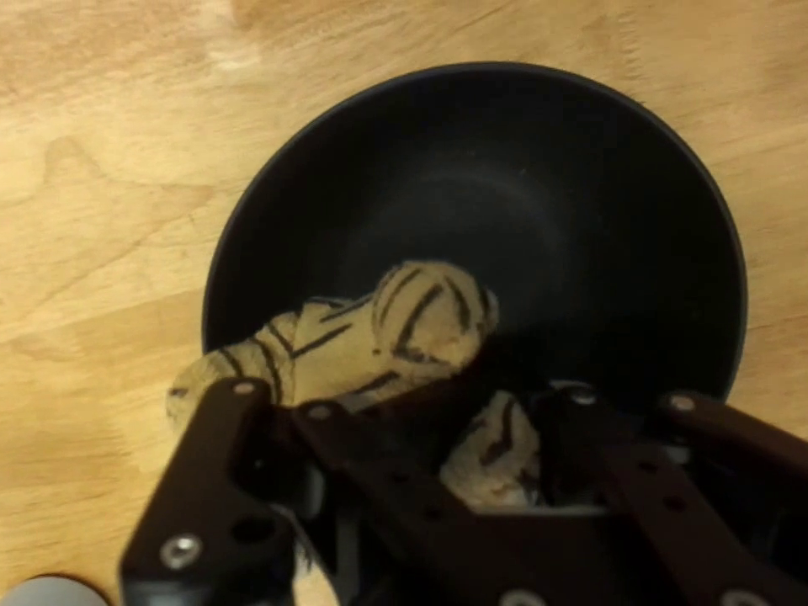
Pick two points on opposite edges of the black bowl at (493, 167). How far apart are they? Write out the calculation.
Physical span ≈ 14.4 cm
Edges: (247, 190), (742, 259)
Span in pixels = √((742 - 247)² + (259 - 190)²) = 500 px
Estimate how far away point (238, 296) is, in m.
0.212
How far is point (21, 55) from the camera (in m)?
0.230
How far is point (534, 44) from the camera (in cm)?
23.0
